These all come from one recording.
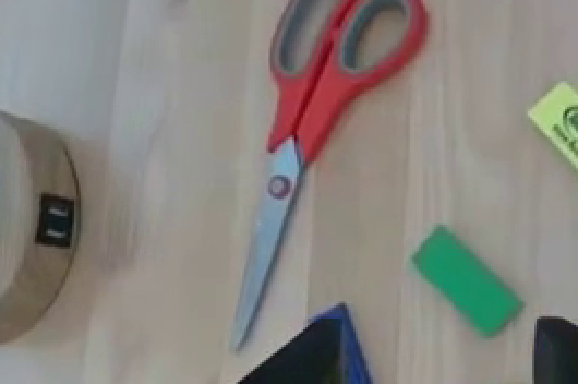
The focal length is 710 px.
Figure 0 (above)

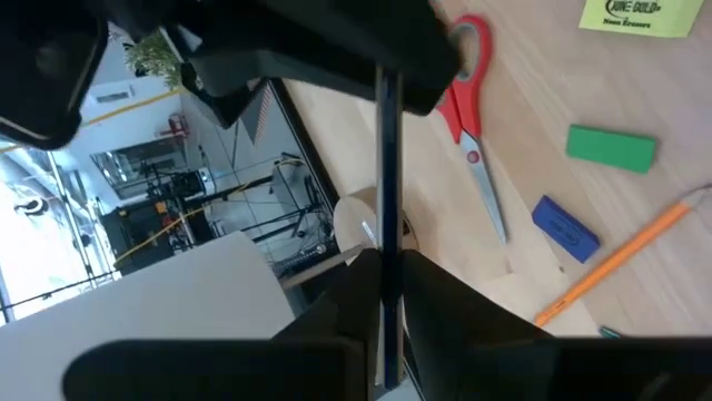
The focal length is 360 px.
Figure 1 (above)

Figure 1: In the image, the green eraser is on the right.
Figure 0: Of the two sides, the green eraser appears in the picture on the right.
